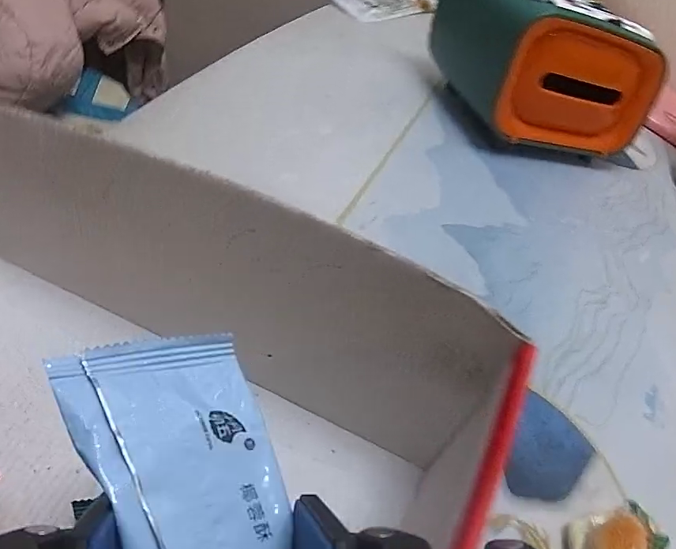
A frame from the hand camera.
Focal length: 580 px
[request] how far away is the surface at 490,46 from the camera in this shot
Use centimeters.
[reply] 45.5 cm
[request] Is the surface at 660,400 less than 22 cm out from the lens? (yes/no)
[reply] no
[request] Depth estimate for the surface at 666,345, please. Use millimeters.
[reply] 398 mm
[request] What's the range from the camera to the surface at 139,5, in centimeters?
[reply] 86.6 cm
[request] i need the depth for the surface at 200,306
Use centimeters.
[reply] 26.8 cm
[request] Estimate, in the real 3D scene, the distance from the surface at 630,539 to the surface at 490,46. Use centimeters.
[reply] 37.5 cm
